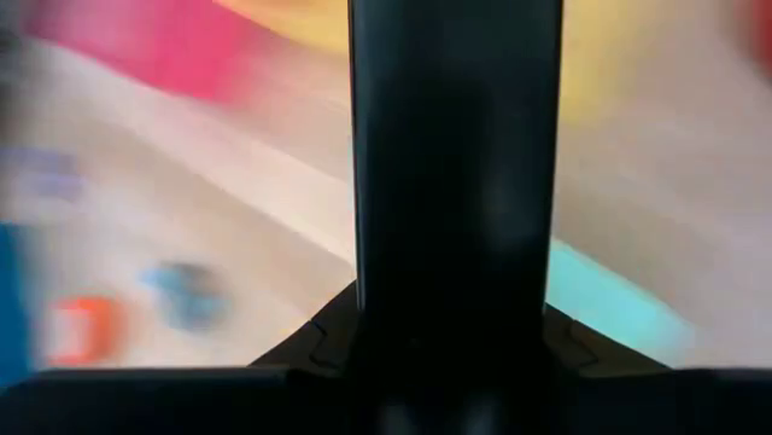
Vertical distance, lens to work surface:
217 mm.
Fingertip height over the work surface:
114 mm.
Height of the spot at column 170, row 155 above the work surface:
0 mm.
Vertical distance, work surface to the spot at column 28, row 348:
30 mm.
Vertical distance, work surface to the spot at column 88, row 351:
22 mm.
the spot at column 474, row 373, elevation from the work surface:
147 mm.
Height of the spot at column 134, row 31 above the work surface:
18 mm.
